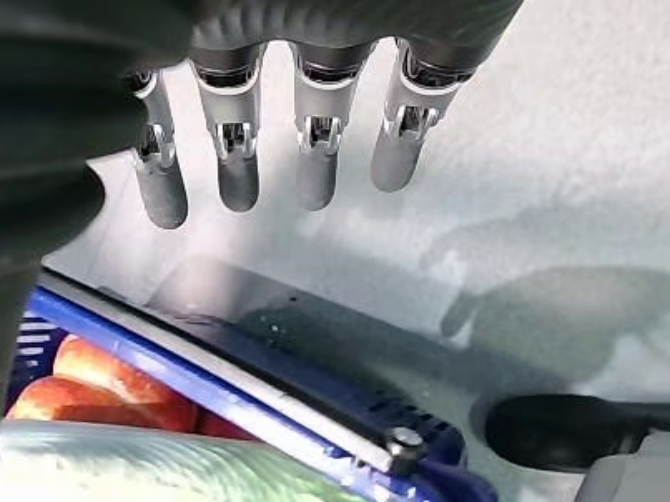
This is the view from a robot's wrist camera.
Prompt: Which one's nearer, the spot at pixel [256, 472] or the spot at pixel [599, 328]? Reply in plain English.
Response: The spot at pixel [256, 472].

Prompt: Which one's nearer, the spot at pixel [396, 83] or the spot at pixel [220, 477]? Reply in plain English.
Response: The spot at pixel [396, 83].

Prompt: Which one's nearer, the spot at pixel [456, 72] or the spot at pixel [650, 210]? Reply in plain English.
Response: The spot at pixel [456, 72].

